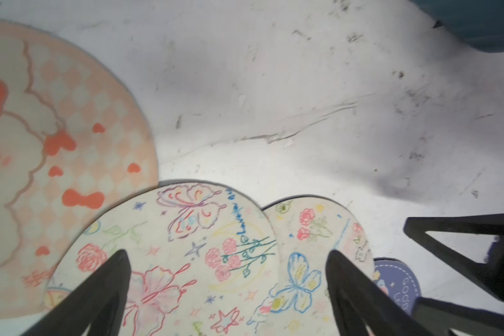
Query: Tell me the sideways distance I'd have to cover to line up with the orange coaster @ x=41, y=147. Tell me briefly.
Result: For the orange coaster @ x=41, y=147: 0.122 m left.
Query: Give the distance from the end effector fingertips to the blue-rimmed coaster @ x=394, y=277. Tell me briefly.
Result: About 0.263 m straight-line.
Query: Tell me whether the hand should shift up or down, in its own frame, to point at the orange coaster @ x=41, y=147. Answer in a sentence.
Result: For pointing at the orange coaster @ x=41, y=147, the required vertical shift in the gripper frame is up.
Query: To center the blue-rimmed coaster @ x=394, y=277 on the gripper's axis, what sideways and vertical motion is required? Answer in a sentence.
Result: Aligning the claw with the blue-rimmed coaster @ x=394, y=277 in gripper coordinates takes 0.187 m right and 0.158 m down.
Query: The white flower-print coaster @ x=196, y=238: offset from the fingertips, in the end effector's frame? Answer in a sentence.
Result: Go 0.029 m left, 0.058 m down and 0.061 m forward.
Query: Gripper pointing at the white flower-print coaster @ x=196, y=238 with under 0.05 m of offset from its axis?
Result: No
